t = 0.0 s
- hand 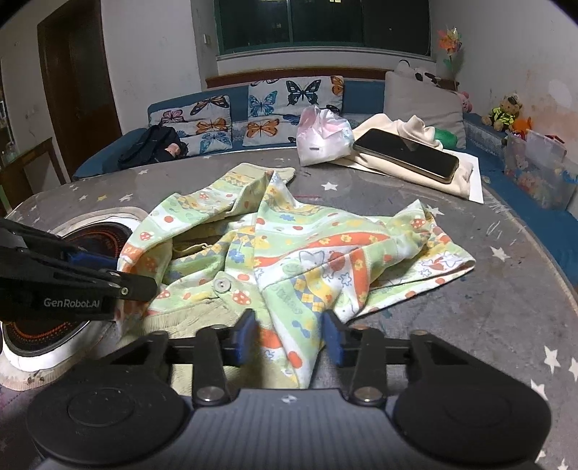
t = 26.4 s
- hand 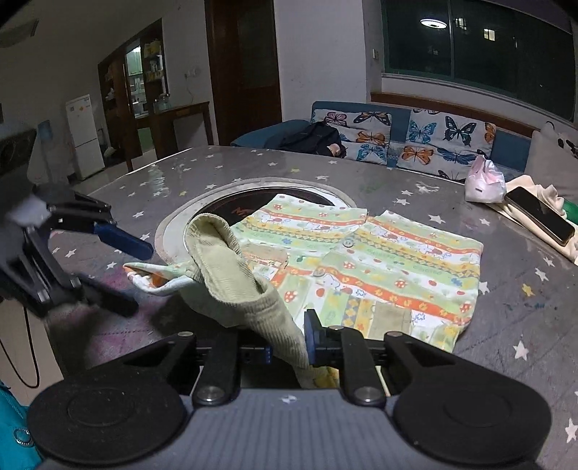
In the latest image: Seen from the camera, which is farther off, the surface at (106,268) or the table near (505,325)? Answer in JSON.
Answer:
{"answer": "surface at (106,268)"}
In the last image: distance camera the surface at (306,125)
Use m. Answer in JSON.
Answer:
{"answer_m": 1.77}
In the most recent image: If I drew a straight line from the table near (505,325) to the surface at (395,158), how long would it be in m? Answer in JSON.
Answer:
{"answer_m": 1.72}
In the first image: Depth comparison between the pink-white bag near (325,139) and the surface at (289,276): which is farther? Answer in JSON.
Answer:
{"answer": "pink-white bag near (325,139)"}
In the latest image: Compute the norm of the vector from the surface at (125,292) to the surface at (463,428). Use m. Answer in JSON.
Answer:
{"answer_m": 0.34}
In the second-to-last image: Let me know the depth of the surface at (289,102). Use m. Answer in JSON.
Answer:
{"answer_m": 1.50}
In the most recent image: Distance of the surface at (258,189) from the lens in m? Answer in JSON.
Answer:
{"answer_m": 0.51}
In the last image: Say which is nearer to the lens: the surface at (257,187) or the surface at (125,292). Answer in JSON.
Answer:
{"answer": "surface at (125,292)"}
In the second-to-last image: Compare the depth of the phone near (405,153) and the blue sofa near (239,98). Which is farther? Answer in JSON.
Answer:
{"answer": "blue sofa"}
